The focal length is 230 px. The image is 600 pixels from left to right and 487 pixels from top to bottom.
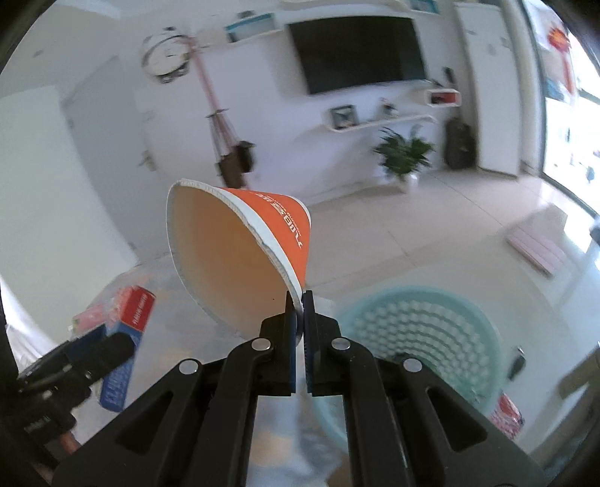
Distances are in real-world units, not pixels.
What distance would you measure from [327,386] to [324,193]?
1880 millimetres

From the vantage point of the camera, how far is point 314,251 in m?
1.469

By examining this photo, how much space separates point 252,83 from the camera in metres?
1.306

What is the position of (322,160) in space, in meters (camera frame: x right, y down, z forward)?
(0.182, -0.649, 1.710)

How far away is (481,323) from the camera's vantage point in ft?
0.763

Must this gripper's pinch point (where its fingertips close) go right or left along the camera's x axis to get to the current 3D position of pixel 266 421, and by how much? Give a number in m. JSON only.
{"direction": "left", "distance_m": 0.034}

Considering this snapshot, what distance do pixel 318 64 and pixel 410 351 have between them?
1.685 m

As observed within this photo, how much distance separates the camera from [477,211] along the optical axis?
1.276 meters

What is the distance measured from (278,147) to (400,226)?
3.405 ft

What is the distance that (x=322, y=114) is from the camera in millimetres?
1506

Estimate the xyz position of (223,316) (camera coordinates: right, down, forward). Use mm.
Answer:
(-56, 54, 159)

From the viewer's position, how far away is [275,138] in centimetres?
157.0

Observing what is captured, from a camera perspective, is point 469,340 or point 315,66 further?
point 315,66

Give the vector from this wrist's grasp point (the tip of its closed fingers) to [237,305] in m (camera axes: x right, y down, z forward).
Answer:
(-0.044, 0.007, 0.025)

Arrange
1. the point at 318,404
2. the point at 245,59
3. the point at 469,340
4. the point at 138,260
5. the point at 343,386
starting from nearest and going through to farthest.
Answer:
the point at 343,386 < the point at 318,404 < the point at 469,340 < the point at 245,59 < the point at 138,260

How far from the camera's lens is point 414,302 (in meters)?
0.327

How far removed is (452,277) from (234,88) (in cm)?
165.9

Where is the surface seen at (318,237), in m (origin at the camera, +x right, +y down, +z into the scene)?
(0.133, -0.041, 1.568)

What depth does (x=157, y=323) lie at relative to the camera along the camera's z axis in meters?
0.312

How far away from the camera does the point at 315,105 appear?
145.7 cm

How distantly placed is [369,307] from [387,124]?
1711 millimetres

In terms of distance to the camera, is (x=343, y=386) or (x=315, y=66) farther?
(x=315, y=66)

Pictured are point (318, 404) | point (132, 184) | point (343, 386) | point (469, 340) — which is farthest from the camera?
point (132, 184)

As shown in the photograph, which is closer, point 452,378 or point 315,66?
point 452,378

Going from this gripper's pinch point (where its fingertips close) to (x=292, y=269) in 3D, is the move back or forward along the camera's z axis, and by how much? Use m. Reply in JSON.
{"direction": "back", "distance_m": 0.025}

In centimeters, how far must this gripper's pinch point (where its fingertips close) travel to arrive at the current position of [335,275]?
115.4

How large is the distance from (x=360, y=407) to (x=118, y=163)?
7.212 ft
